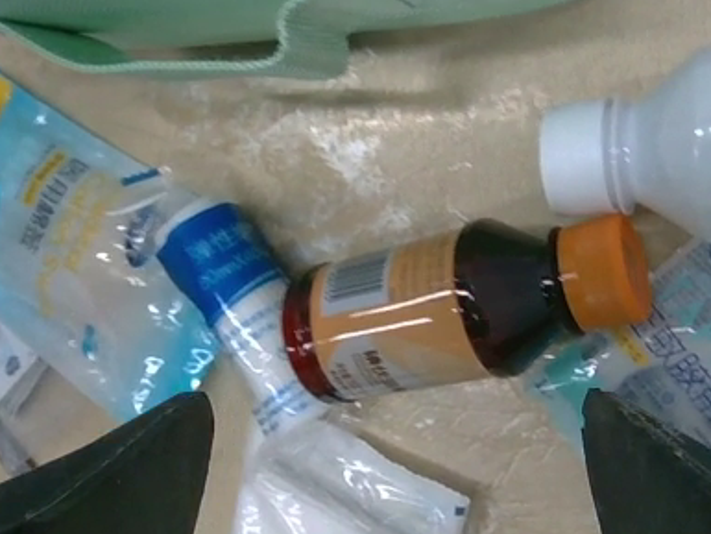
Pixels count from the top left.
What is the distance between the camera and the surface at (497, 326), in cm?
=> Roughly 18.2 cm.
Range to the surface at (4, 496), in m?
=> Roughly 0.091 m.
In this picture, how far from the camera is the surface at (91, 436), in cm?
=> Roughly 33.2 cm.
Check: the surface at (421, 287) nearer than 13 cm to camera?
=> No.
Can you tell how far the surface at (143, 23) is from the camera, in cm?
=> Roughly 22.8 cm.
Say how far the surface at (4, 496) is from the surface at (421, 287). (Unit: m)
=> Roughly 0.119 m.
